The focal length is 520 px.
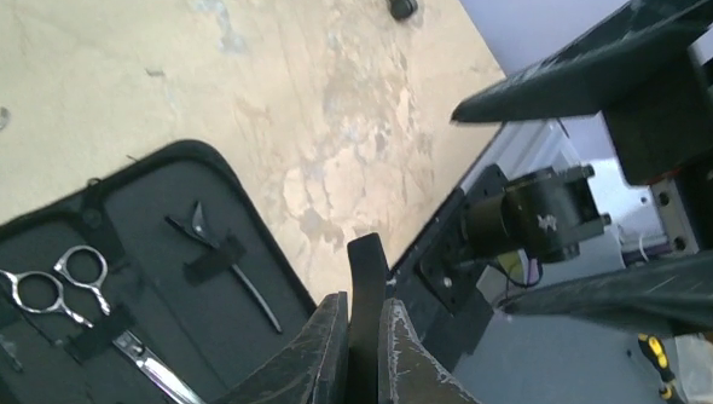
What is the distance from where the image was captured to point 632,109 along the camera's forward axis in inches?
8.27

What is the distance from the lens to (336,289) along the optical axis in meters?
0.457

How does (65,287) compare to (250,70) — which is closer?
(65,287)

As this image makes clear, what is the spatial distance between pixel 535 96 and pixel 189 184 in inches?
10.32

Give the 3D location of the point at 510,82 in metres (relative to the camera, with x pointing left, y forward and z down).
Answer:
(-0.057, 0.189, -0.044)

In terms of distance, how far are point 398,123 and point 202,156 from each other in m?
0.243

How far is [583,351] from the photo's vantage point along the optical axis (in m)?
0.640

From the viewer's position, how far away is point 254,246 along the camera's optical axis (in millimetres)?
387

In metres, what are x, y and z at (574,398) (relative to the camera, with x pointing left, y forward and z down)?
(-0.267, 0.606, 0.240)

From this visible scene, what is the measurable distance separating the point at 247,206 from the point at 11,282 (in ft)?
0.484

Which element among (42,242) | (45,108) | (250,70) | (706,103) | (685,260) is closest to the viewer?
(685,260)

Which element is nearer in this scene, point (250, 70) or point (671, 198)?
point (671, 198)

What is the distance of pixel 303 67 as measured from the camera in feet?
1.640

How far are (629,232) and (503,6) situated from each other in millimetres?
390

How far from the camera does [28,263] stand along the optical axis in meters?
0.320

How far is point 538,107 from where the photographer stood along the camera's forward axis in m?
0.203

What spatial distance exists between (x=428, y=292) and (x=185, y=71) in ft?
0.969

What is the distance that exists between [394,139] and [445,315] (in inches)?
7.43

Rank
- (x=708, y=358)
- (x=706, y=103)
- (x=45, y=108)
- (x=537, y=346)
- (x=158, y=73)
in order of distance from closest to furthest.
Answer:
1. (x=706, y=103)
2. (x=45, y=108)
3. (x=158, y=73)
4. (x=537, y=346)
5. (x=708, y=358)

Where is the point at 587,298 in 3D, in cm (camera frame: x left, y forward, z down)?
(-7.6, 16.3, 3.1)

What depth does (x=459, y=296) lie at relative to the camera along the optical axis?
53.2 cm

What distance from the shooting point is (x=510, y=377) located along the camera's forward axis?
0.546 m

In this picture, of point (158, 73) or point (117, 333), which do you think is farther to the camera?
point (158, 73)
